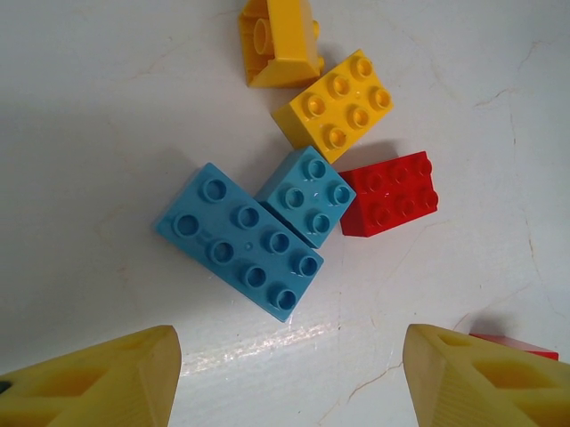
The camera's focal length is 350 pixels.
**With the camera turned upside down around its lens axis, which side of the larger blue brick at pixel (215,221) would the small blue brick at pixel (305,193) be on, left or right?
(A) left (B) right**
A

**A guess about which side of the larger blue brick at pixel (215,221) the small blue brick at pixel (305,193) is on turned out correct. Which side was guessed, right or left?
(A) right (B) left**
A

